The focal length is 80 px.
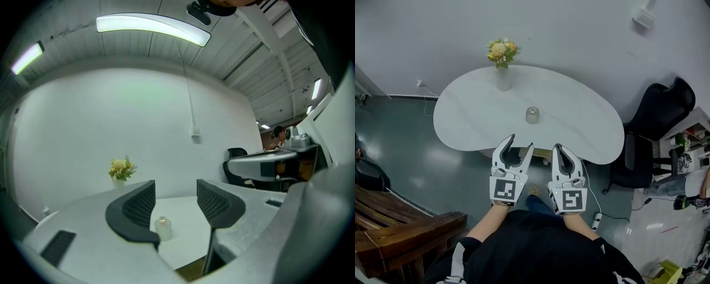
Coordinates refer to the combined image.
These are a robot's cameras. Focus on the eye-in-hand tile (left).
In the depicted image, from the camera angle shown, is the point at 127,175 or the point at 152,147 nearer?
the point at 127,175

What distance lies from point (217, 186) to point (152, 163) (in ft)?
2.10

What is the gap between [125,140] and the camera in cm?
61.9

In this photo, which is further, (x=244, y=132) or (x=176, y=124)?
(x=244, y=132)

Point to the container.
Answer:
[162, 227]

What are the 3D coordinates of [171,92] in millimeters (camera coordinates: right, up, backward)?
(-80, 545, -870)

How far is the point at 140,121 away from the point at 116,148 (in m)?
0.31

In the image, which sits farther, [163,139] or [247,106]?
[247,106]

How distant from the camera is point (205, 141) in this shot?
88.4 centimetres

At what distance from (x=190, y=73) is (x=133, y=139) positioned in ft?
4.03

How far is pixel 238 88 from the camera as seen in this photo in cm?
160.5

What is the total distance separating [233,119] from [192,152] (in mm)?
983

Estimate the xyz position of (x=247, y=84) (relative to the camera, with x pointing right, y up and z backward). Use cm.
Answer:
(167.7, 134.9, -144.2)

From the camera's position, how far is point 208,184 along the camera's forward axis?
98mm

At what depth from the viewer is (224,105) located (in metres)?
1.17

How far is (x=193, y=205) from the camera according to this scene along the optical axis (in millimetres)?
480

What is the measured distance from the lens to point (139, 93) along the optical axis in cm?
74.2

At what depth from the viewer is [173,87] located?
90.2 centimetres
